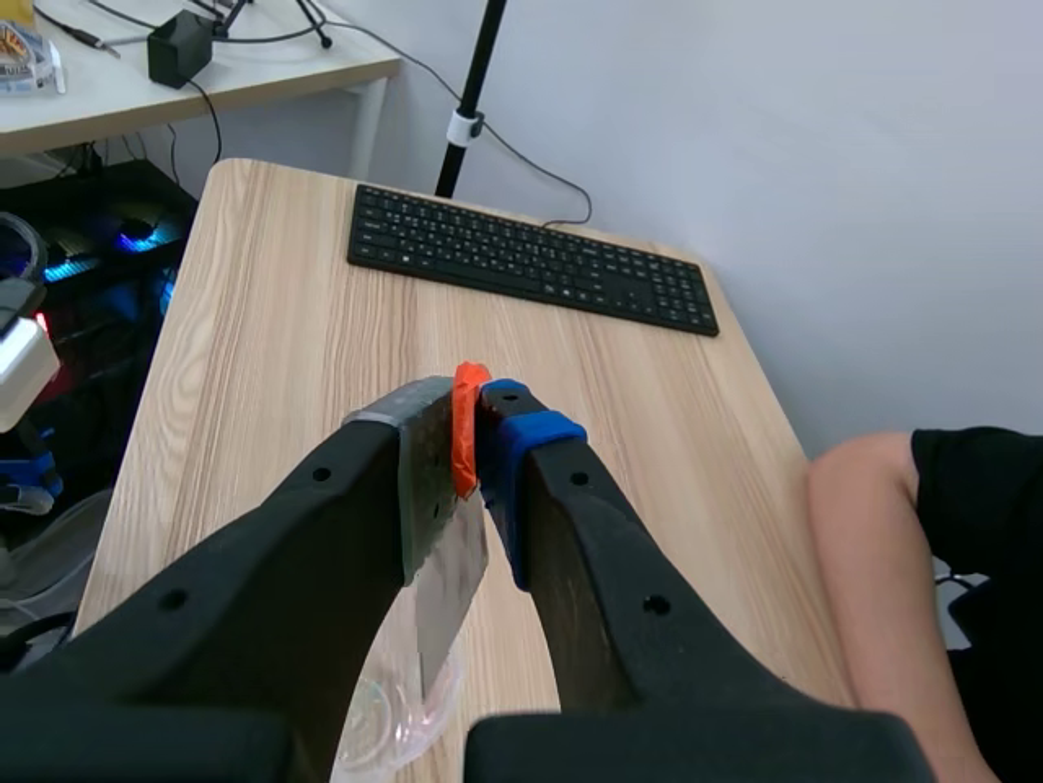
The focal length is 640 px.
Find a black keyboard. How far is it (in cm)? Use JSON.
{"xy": [408, 235], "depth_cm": 64.0}
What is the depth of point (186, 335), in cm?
48.9
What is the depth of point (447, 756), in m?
0.362
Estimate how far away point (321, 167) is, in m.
1.032
